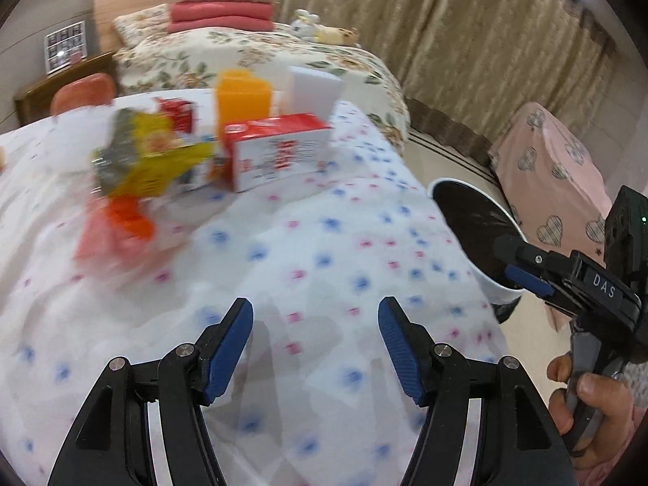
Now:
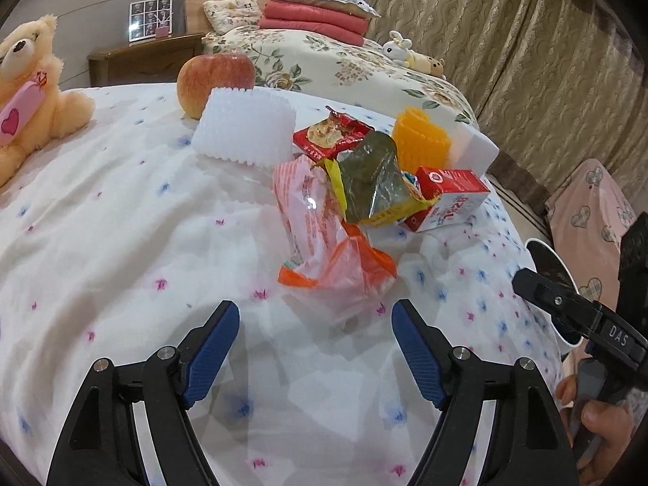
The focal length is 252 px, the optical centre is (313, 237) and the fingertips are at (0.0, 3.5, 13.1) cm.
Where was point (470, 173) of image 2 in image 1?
[307, 115]
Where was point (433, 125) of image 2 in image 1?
[254, 80]
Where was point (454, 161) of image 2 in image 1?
[282, 108]
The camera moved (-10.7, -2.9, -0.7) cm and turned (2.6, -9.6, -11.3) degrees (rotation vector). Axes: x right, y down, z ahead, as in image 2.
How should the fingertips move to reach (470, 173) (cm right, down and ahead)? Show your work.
Same point in image 1: (307, 115)
Lens distortion: too large to triangulate
Estimated depth ≈ 20.6 cm
Right of the camera ≈ 15.5 cm
Down from the camera ≈ -6.3 cm
Offset = (right, down, depth) - fingertips = (15.5, -6.3, 20.6) - (0.0, 3.5, 13.1) = (15.5, -9.8, 7.5) cm
Between the fingers? no
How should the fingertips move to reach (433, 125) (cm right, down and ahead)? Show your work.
Same point in image 1: (254, 80)
Lens distortion: too large to triangulate
Estimated depth ≈ 19.2 cm
Right of the camera ≈ 10.8 cm
Down from the camera ≈ -10.1 cm
Offset = (right, down, depth) - fingertips = (10.8, -10.1, 19.2) - (0.0, 3.5, 13.1) = (10.8, -13.6, 6.1) cm
Between the fingers? no
